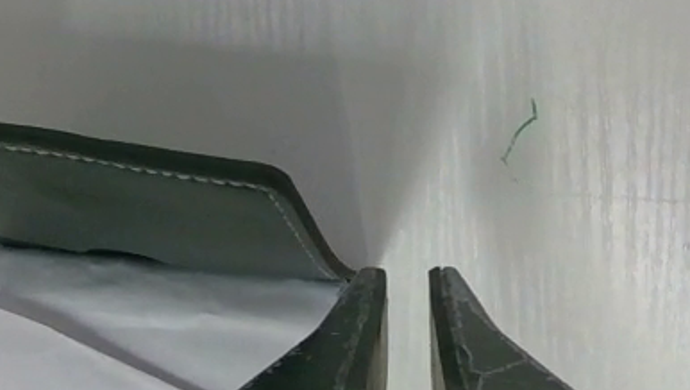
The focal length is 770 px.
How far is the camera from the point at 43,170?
0.140 meters

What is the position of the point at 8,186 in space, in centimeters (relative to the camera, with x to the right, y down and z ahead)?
(-6.4, -0.2, 15.3)

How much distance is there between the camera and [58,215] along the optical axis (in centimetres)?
16.8

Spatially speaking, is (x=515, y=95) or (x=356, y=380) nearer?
(x=356, y=380)

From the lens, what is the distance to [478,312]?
0.115m

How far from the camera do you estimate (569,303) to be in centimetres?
19.4

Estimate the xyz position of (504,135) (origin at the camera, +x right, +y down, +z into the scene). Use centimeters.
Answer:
(4.0, -1.5, 18.7)

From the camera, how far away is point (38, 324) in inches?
7.80

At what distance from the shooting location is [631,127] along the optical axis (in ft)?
0.592

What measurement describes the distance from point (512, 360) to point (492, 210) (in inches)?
3.93

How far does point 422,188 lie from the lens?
19.5 centimetres

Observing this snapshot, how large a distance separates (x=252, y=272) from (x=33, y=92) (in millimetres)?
78

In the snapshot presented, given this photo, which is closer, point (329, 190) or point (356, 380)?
point (356, 380)

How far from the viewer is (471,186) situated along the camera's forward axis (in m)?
0.192

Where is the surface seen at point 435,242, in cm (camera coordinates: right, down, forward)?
(2.4, 1.2, 19.8)

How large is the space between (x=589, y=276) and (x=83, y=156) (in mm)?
124

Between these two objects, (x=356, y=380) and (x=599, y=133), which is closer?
(x=356, y=380)

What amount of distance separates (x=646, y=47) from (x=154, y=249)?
125mm

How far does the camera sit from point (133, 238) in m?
0.178

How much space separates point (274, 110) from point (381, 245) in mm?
44

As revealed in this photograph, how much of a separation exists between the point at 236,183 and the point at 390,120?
0.228 ft
